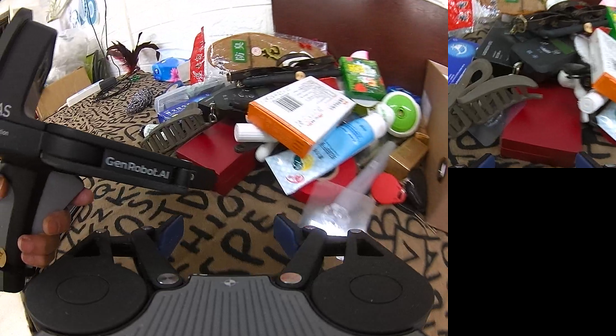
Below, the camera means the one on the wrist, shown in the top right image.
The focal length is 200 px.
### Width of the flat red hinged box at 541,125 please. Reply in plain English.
I'd estimate 0.065 m.

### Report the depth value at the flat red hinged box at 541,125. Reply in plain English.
Roughly 0.178 m from the viewpoint.

